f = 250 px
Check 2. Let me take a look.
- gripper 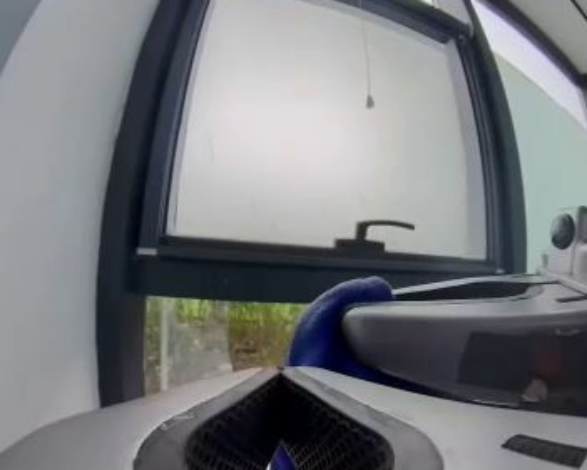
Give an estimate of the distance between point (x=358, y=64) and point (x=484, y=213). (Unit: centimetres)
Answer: 53.8 centimetres
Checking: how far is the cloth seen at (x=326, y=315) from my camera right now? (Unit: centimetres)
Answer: 12.4 centimetres
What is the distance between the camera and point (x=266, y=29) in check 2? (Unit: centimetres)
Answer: 57.1 centimetres
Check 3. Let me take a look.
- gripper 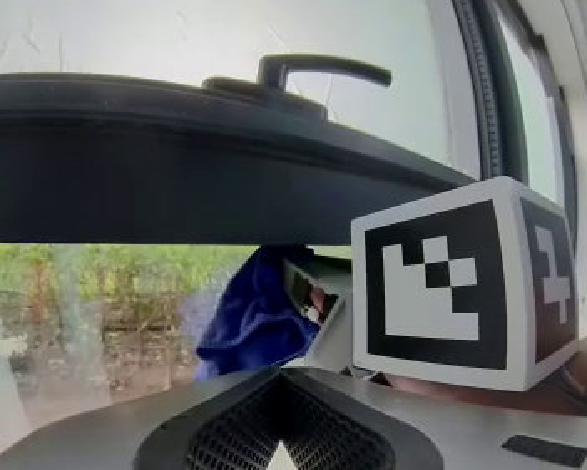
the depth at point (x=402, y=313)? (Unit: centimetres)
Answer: 7.9 centimetres
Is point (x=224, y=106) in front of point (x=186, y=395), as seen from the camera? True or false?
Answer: false
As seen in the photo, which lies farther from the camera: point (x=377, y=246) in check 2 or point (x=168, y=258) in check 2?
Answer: point (x=377, y=246) in check 2
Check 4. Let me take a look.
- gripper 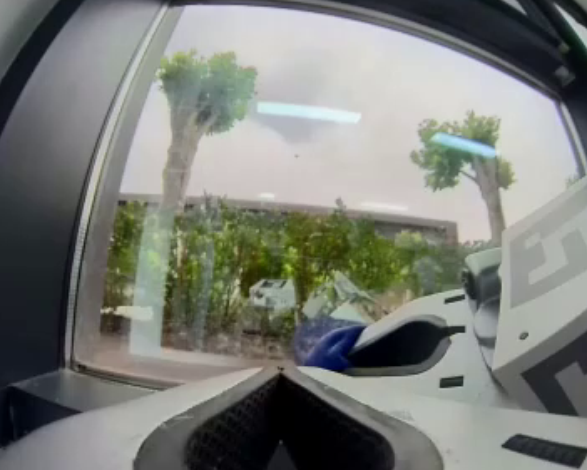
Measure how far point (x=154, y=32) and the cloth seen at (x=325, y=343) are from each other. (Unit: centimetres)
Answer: 45.3 centimetres
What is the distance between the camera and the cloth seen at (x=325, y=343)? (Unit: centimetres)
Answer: 17.5 centimetres
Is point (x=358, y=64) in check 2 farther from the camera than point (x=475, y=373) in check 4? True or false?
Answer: true
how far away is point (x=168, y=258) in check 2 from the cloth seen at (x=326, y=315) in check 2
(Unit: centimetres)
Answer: 36.0 centimetres
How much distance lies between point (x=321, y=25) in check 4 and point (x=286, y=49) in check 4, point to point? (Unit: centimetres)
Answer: 9.0 centimetres
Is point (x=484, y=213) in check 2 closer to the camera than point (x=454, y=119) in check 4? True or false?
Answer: false
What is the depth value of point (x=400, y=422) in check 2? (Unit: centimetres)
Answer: 6.0 centimetres
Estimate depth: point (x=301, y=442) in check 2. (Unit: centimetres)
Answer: 8.5 centimetres
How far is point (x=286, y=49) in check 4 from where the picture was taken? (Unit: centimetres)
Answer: 35.7 centimetres
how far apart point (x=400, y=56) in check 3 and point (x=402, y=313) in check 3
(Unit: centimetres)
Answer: 43.1 centimetres
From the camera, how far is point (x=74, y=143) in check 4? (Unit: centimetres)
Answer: 18.8 centimetres
